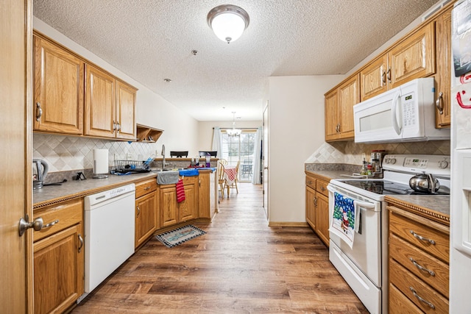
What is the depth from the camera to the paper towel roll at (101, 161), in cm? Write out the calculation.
Edge pixels: (100, 148), (100, 178)
Actual size across the view ≈ 32.1 cm
Size in pixels = 178 - 148 = 30 px
Focal length ≈ 200 px
Depth = focal length · actual size / size in pixels = 200 · 32.1 / 30 = 214.0 cm
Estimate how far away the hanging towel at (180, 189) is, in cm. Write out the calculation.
Edge pixels: (179, 179), (181, 202)
Actual size across the view ≈ 35.2 cm
Size in pixels = √((181 - 179)² + (202 - 179)²) = 23 px
Depth = focal length · actual size / size in pixels = 200 · 35.2 / 23 = 306.1 cm
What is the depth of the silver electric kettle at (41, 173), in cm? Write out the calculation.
Edge pixels: (39, 158), (40, 188)
Actual size across the view ≈ 24.7 cm
Size in pixels = √((40 - 39)² + (188 - 158)²) = 30 px
Depth = focal length · actual size / size in pixels = 200 · 24.7 / 30 = 164.7 cm
